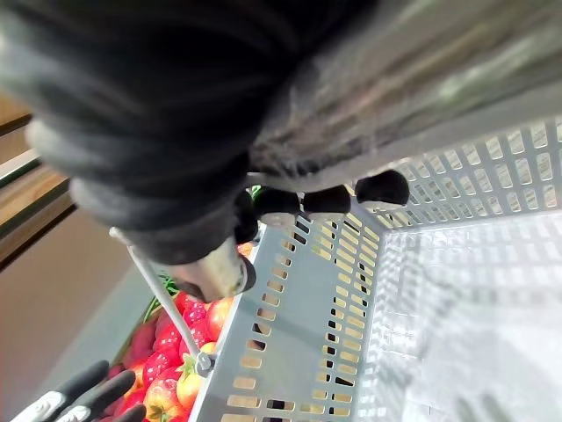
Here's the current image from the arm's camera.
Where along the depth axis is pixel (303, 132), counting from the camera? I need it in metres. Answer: It's 0.069 metres away.
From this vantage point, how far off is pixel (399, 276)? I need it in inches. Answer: About 12.8 inches from the camera.
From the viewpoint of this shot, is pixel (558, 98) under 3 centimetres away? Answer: no
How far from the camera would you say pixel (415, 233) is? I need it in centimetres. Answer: Roughly 33.5 centimetres.
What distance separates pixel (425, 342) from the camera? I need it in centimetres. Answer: Close to 27.5 centimetres.
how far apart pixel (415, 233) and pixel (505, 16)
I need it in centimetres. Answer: Roughly 33.1 centimetres in a straight line.
